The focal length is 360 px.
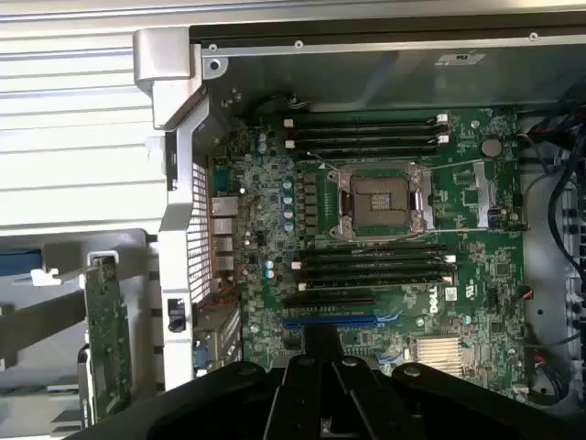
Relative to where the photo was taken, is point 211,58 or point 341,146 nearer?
point 211,58

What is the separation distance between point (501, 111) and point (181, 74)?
311mm

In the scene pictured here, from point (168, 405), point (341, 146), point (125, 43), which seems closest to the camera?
point (168, 405)

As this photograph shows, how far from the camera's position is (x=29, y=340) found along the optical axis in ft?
0.931

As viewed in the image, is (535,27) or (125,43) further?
(125,43)

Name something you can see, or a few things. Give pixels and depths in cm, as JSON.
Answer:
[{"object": "motherboard", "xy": [384, 230], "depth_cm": 35.4}]

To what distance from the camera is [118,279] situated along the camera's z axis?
13.38 inches

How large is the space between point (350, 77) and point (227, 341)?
0.742 ft

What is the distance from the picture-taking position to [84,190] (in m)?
0.381

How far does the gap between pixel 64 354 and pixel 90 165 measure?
199 mm

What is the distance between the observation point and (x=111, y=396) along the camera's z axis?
319 millimetres

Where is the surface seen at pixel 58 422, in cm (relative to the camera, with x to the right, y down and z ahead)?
(-22.9, 19.4, 34.9)

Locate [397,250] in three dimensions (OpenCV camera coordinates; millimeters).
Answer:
(103, 26, 352)

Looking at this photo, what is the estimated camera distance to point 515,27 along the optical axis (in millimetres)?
209

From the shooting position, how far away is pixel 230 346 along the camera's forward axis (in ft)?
0.976

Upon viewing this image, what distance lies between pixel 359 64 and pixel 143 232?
0.268 m

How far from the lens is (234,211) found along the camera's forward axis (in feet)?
1.076

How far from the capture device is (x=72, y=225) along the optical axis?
1.258ft
